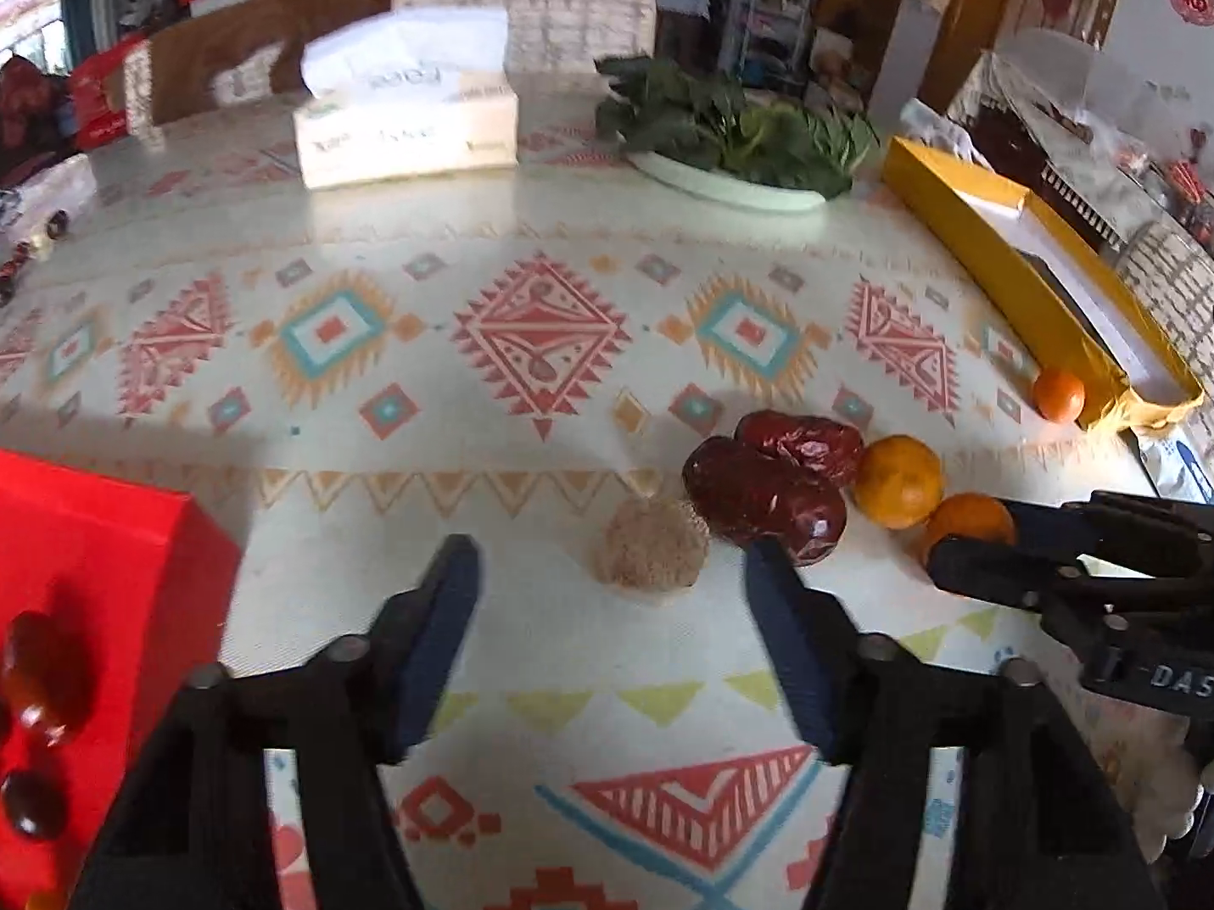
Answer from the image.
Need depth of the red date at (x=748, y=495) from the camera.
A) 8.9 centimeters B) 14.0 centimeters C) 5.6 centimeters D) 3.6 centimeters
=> B
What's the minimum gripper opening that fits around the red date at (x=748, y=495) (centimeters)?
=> 2.7 centimeters
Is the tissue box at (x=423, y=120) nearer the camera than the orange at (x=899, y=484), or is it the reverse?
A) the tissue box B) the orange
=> B
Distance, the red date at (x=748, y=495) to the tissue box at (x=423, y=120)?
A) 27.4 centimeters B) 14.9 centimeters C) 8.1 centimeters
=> A
